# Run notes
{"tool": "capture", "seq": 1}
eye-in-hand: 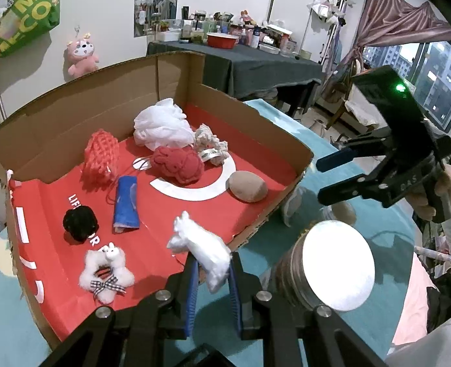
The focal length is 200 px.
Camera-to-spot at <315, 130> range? 152.4cm.
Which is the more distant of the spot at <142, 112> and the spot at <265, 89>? The spot at <265, 89>.
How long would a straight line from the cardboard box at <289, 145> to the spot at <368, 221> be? 19.8cm.
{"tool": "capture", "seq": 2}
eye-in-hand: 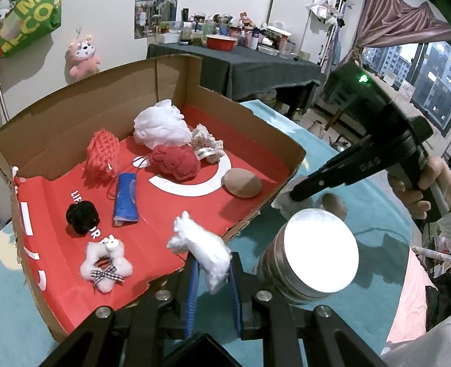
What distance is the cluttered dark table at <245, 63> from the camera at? 74.5cm.
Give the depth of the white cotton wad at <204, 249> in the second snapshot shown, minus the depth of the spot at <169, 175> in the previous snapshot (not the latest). -14.9cm.
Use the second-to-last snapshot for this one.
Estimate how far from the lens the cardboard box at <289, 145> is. 27.0cm.
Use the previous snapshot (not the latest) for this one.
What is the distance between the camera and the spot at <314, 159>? 36.3cm.
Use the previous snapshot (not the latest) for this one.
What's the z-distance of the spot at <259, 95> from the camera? 128.8cm.
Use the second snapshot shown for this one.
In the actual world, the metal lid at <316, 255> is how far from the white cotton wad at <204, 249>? 6.3cm.
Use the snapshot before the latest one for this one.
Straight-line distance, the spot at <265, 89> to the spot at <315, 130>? 76.9cm.
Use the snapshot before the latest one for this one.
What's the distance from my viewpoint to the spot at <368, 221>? 28.1cm.
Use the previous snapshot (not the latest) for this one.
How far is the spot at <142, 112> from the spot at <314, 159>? 31.7cm.
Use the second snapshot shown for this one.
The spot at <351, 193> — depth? 33.1cm.
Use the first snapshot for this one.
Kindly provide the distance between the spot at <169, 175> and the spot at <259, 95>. 123.9cm.
